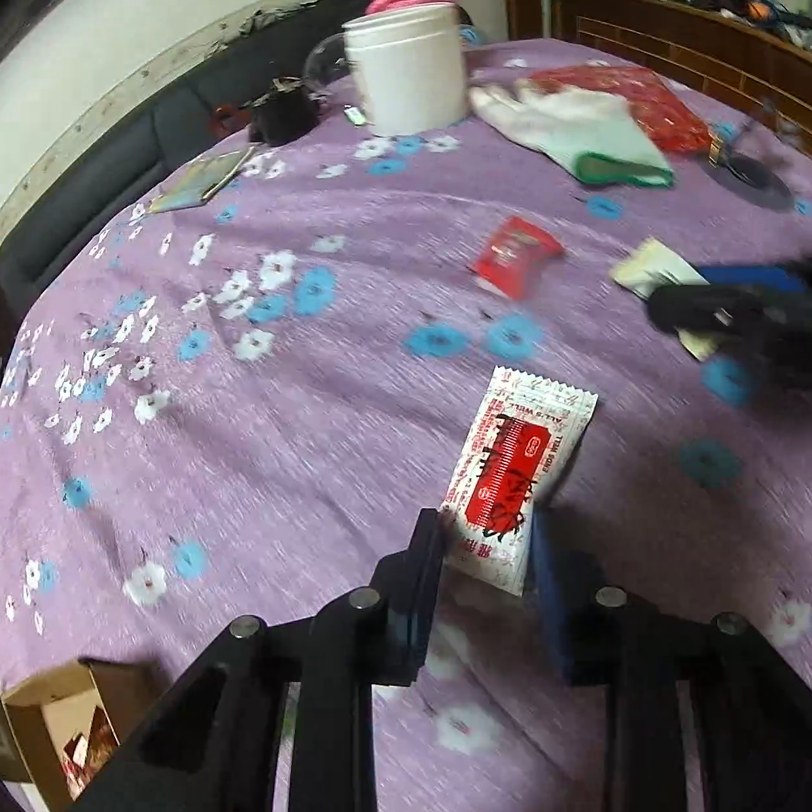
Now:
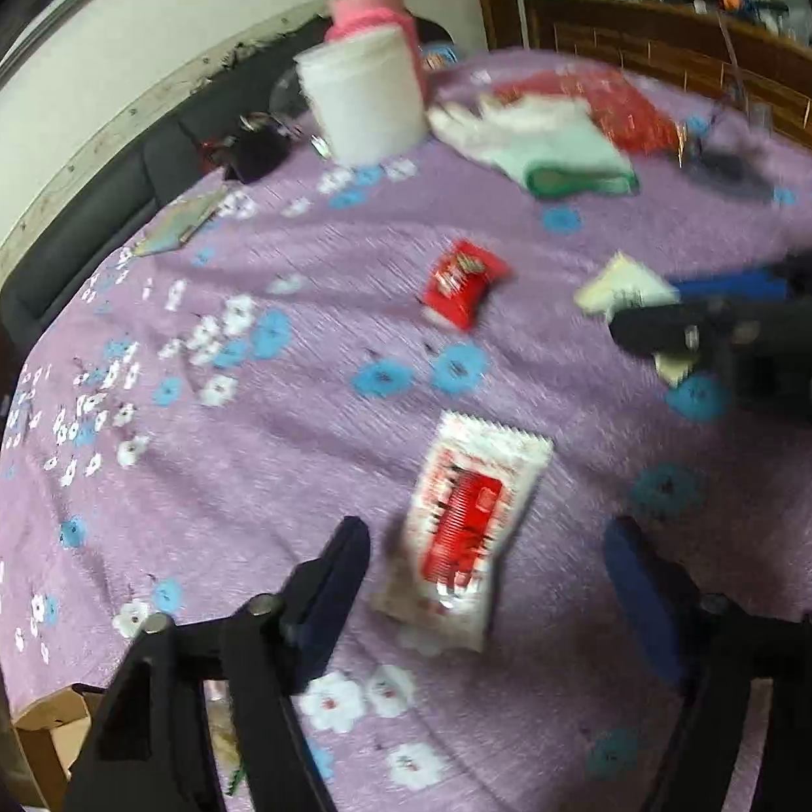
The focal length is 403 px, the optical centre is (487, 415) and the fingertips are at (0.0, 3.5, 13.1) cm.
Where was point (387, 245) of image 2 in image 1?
[435, 213]
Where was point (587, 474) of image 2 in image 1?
[636, 441]
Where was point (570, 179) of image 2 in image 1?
[615, 169]
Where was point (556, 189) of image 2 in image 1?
[601, 177]
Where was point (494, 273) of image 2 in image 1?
[548, 250]
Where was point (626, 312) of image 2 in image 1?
[665, 289]
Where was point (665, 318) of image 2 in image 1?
[699, 299]
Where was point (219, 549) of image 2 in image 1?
[254, 508]
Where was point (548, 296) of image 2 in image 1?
[596, 275]
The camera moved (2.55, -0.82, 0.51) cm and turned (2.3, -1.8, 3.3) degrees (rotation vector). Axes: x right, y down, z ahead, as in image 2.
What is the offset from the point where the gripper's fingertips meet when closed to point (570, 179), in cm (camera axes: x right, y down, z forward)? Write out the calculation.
In image 1: (615, 169)
Lens distortion: too large to triangulate
Estimated depth ≈ 19.2 cm
Right of the camera ≈ 4.6 cm
Down from the camera ≈ -13.0 cm
From the fingertips = (right, down, depth) − fingertips = (4.6, -13.0, 19.2) − (0.0, 3.5, 13.1) = (4.6, -16.5, 6.1) cm
Would closing now pinch that exact spot? no
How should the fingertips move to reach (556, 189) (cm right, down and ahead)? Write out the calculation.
In image 1: (601, 177)
Lens distortion: too large to triangulate
Estimated depth ≈ 19.3 cm
Right of the camera ≈ 3.8 cm
Down from the camera ≈ -12.3 cm
From the fingertips = (right, down, depth) − fingertips = (3.8, -12.3, 19.3) − (0.0, 3.5, 13.1) = (3.8, -15.8, 6.2) cm
Would closing now pinch that exact spot? no
